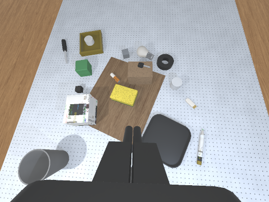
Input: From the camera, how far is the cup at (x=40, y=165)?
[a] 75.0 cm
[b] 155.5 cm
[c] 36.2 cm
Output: c
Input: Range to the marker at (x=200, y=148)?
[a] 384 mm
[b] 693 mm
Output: a
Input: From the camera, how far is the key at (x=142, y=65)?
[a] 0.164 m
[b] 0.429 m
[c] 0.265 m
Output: b
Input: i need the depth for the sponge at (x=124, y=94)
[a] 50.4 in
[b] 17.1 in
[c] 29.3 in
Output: b
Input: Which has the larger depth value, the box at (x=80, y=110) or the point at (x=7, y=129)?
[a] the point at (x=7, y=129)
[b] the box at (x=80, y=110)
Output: a
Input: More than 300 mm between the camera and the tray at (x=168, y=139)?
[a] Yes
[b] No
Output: a
